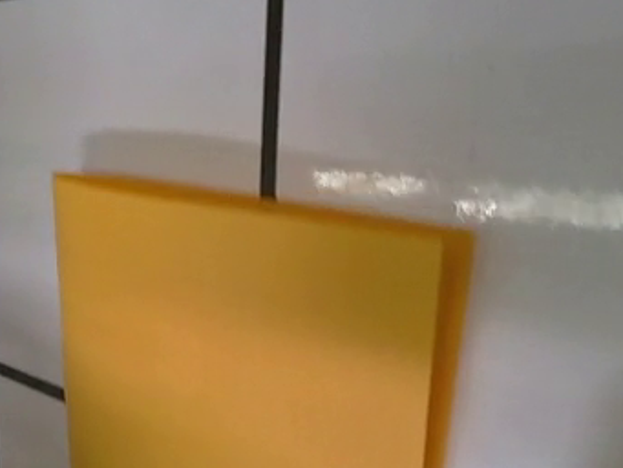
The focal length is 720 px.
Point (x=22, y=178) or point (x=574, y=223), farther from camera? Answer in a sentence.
Of the pair point (x=22, y=178) and point (x=574, y=223), the one farther out is point (x=22, y=178).
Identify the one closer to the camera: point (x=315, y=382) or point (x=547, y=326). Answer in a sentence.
Of the two, point (x=315, y=382) and point (x=547, y=326), the one nearest the camera is point (x=547, y=326).
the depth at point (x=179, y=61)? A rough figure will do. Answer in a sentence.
Point (x=179, y=61) has a depth from the camera of 14 cm.
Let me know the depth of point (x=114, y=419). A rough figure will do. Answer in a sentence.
Point (x=114, y=419) lies at roughly 17 cm from the camera.
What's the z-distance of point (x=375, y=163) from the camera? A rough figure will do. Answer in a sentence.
Measured from the camera, point (x=375, y=163) is 12 cm away.
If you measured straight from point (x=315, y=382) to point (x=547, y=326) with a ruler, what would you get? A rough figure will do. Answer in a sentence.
Point (x=315, y=382) and point (x=547, y=326) sit about 4 cm from each other.
